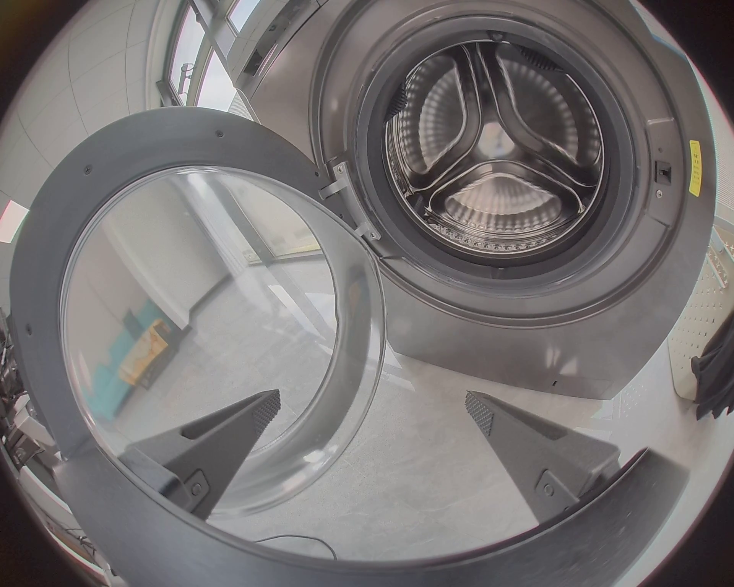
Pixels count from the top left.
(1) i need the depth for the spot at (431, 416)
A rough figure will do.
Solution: 42 cm
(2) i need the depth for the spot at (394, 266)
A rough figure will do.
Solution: 33 cm
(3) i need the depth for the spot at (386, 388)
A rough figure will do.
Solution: 53 cm
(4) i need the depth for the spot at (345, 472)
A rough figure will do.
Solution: 38 cm
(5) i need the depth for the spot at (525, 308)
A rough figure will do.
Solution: 23 cm
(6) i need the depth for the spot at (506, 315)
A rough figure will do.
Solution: 26 cm
